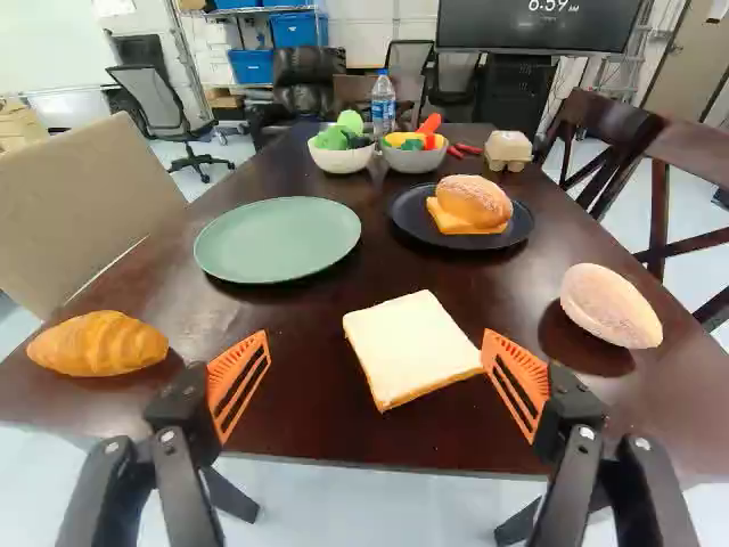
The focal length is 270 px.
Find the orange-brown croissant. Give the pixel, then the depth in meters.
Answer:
[97, 345], 0.248 meters

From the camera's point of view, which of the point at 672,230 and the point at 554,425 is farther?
the point at 672,230

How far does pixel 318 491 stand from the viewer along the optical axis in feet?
2.476

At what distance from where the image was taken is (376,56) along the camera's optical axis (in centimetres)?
299.8

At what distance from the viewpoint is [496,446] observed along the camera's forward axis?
218 mm

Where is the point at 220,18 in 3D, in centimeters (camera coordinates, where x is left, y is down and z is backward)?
(149.1, -254.1, -250.7)

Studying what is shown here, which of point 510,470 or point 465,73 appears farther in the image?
point 465,73

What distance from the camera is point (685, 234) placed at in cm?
175.5

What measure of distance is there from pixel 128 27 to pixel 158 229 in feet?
15.201

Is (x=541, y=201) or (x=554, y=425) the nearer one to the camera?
(x=554, y=425)

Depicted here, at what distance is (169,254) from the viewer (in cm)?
42.3

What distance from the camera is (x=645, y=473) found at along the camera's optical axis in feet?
0.292

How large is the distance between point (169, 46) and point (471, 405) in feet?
16.453

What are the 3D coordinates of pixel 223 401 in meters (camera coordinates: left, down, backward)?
(0.071, 0.055, -0.126)

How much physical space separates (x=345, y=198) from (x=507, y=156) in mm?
415

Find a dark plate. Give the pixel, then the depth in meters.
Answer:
[521, 227], 0.455 meters

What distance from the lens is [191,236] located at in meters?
0.462

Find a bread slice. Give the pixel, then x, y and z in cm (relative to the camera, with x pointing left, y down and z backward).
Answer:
(412,345), at (-3.6, 6.0, -26.9)

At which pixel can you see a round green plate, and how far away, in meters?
(277, 239), 0.444 meters

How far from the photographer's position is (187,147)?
107.25 inches

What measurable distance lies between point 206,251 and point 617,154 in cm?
88.1

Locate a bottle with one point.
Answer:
(383, 104)
